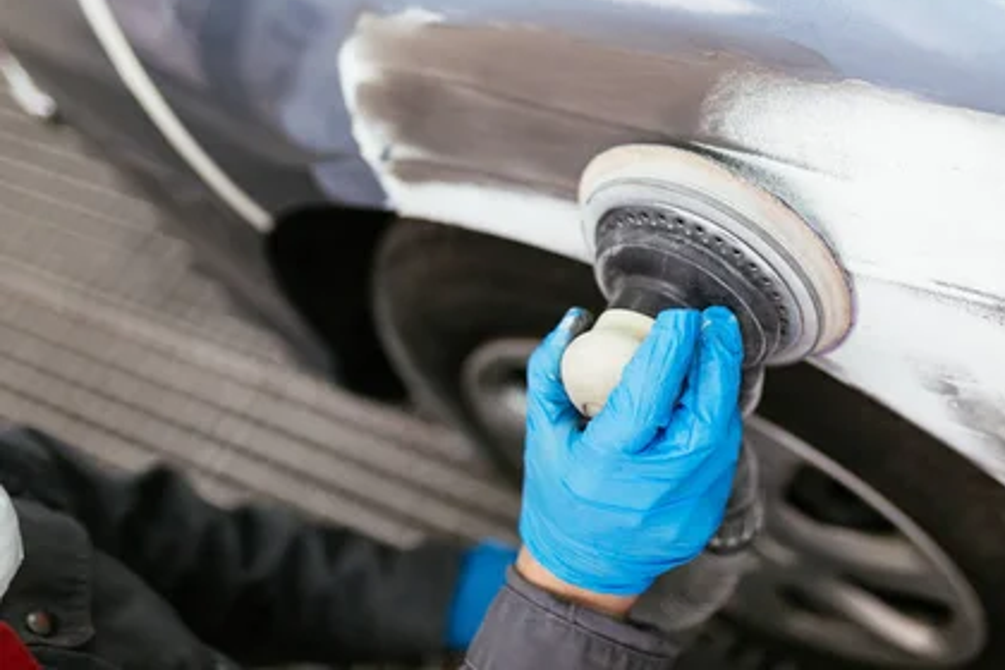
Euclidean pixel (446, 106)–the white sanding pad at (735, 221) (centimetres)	17.0
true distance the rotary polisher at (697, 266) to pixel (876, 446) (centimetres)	16.4
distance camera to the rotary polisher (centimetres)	87.2
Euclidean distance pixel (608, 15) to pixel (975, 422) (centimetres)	27.8
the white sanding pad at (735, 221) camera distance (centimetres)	84.6
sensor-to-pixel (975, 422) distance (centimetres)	88.8
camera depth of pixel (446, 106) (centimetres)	90.5
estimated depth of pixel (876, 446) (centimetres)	95.8
